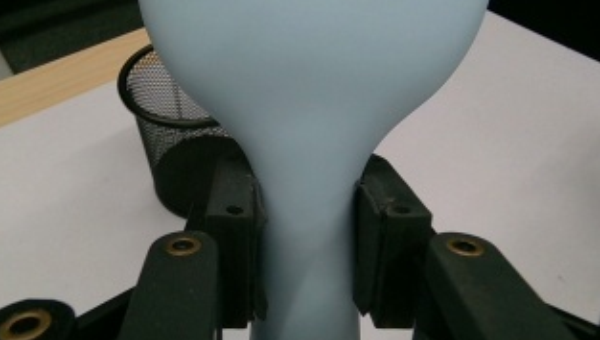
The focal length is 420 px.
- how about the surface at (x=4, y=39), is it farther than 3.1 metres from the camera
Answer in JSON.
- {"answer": false}
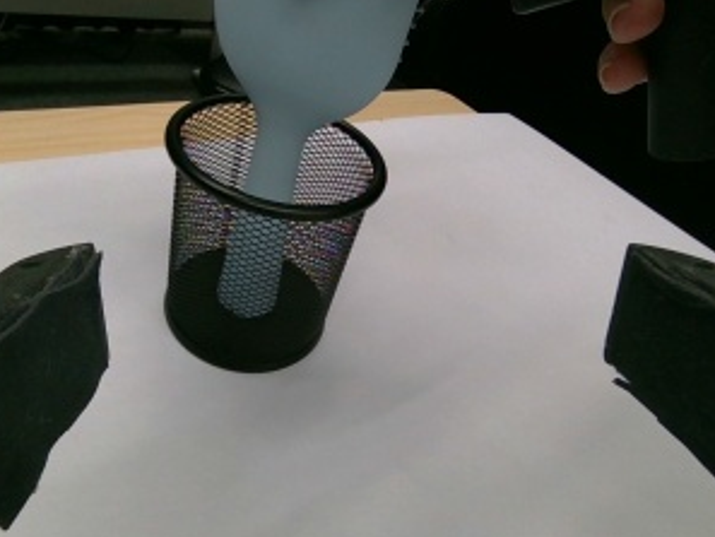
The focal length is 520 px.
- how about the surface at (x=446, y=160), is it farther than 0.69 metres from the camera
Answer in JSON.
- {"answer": false}
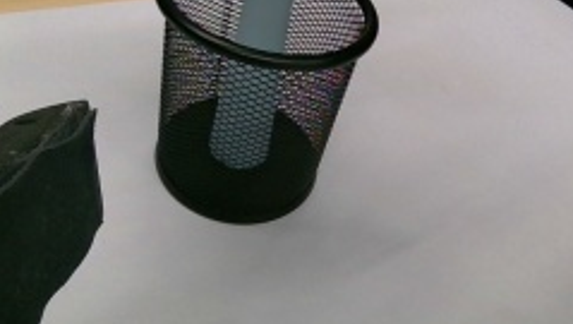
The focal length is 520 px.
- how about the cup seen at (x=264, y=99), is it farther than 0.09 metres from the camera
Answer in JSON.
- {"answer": true}
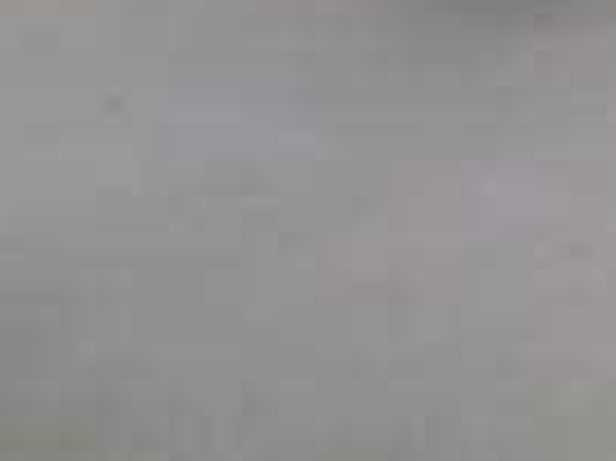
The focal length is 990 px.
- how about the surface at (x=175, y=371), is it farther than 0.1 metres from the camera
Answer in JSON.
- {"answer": true}
